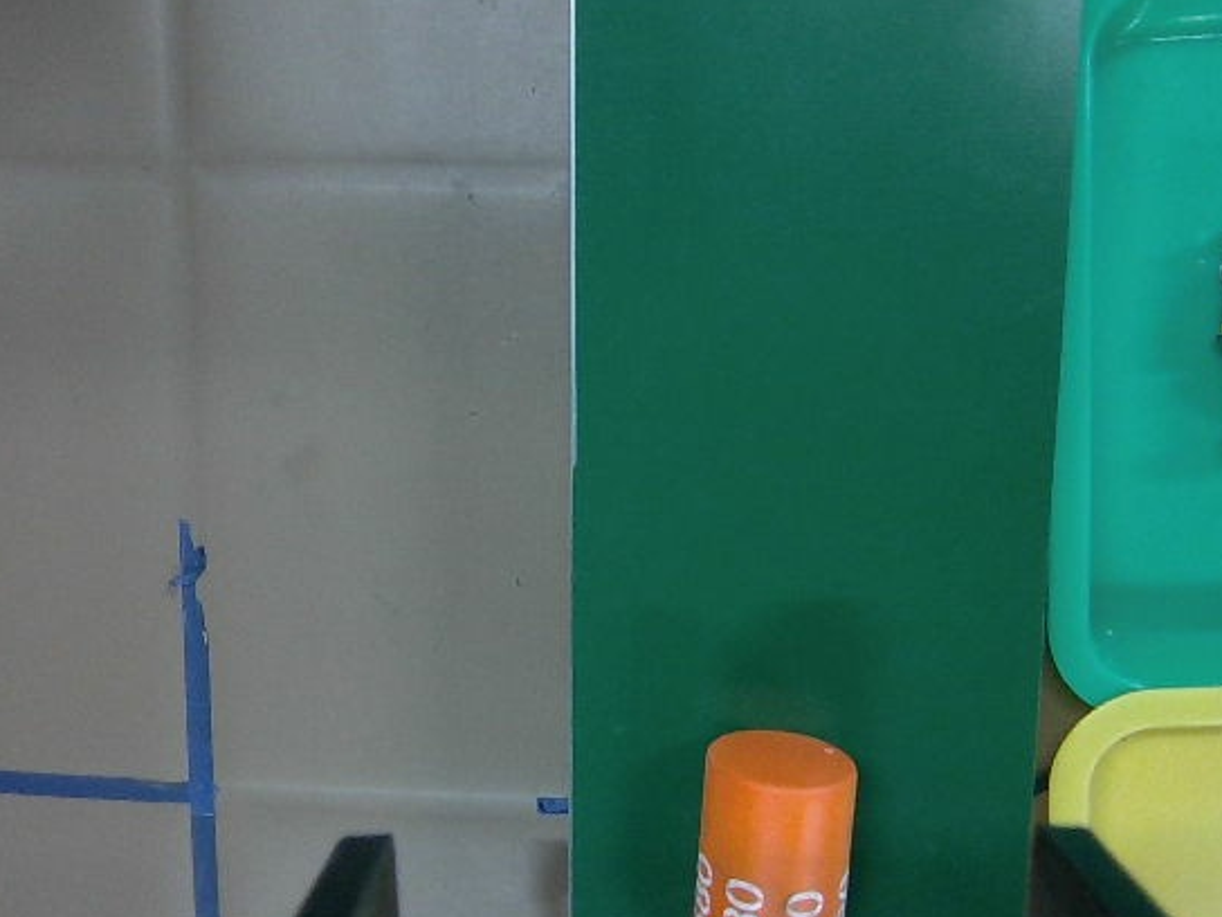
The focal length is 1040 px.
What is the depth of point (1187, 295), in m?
0.375
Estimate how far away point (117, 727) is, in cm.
42.1
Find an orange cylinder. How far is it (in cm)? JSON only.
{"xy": [778, 792], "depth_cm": 29.0}
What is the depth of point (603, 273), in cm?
31.3
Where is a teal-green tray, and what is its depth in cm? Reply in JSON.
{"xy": [1198, 522], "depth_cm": 38.5}
